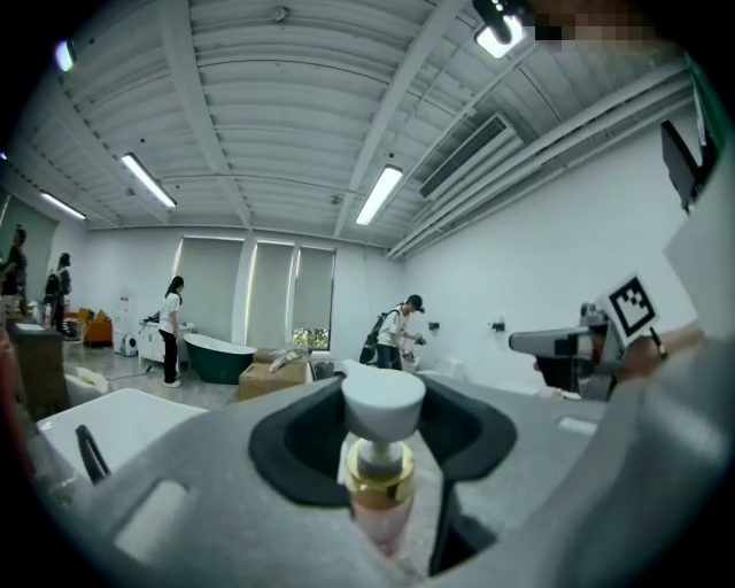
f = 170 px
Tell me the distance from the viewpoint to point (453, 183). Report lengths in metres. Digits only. 1.74
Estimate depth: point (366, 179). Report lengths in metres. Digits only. 2.03
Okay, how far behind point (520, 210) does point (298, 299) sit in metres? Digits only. 1.68
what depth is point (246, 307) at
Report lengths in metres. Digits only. 2.73
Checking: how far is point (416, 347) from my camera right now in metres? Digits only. 3.17
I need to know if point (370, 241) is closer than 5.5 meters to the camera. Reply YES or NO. YES
